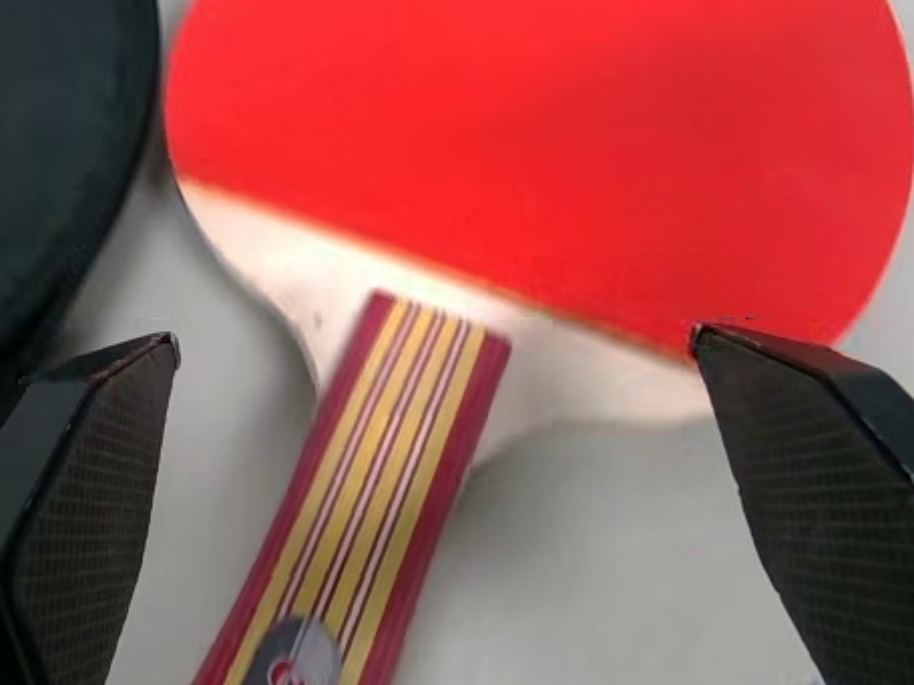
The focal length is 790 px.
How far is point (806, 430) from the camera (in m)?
0.079
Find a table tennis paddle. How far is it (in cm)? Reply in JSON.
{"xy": [541, 87], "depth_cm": 17.7}
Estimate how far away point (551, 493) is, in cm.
15.2
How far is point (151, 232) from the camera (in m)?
0.179
